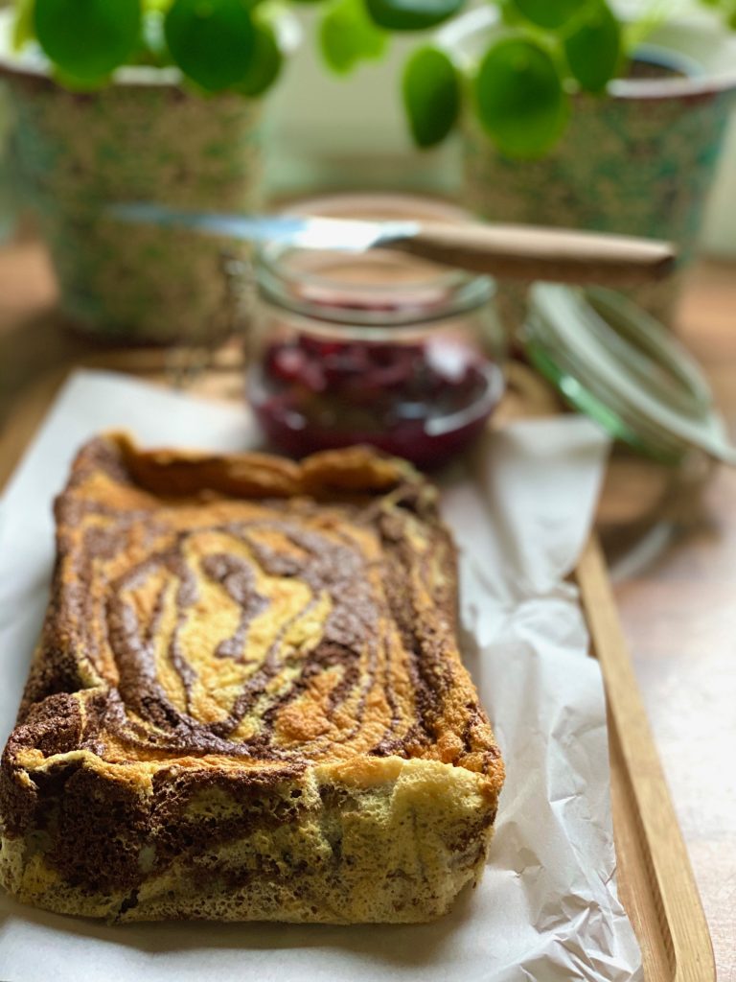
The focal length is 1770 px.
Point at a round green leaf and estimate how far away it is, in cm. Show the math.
Location: (520, 97)
Opposite edges: (507, 37), (533, 156)
Apparent size = √((533 − 507)² + (156 − 37)²) = 122 px
True size ≈ 4.9 cm
Distance from the camera = focal length × true size / apparent size = 1770 × 4.9 / 122 = 71.1 cm
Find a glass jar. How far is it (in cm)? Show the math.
Location: (373, 344)
Opposite edges: (257, 288), (496, 402)
Apparent size = √((496 − 257)² + (402 − 288)²) = 265 px
True size ≈ 11.0 cm
Distance from the camera = focal length × true size / apparent size = 1770 × 11.0 / 265 = 73.5 cm
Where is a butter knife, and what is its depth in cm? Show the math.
Location: (441, 242)
Opposite edges: (107, 210), (672, 265)
Apparent size = √((672 − 107)² + (265 − 210)²) = 568 px
True size ≈ 22.6 cm
Distance from the camera = focal length × true size / apparent size = 1770 × 22.6 / 568 = 70.4 cm
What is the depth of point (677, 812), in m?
0.603
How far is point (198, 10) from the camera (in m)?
0.702
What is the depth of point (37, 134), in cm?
76.8
